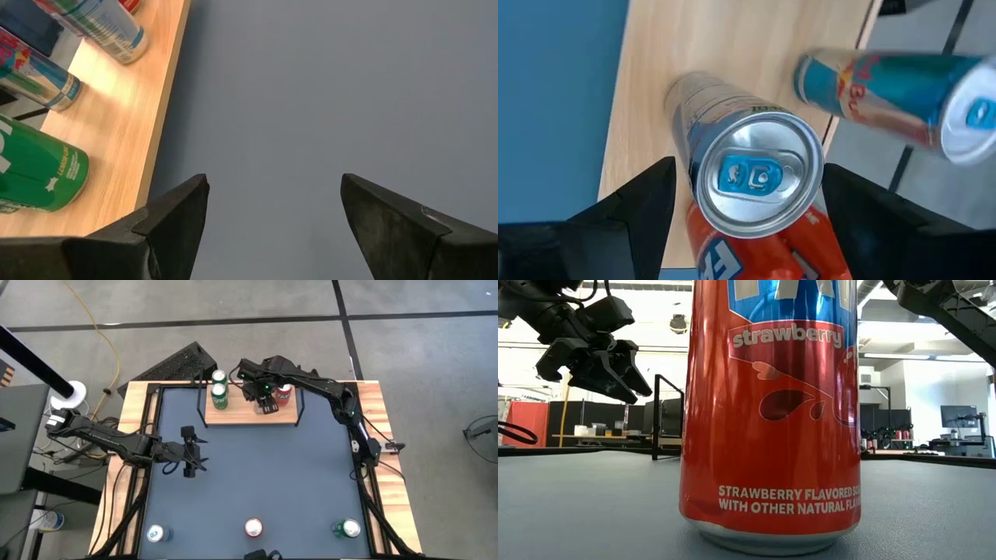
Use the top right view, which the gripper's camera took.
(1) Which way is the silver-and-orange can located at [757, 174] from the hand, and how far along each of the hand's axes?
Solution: right: 0.1 cm, then up: 0.4 cm, then back: 0.7 cm
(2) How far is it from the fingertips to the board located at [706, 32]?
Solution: ~13.6 cm
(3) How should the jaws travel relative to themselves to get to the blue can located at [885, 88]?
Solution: right: 7.7 cm, then up: 2.3 cm, then forward: 5.3 cm
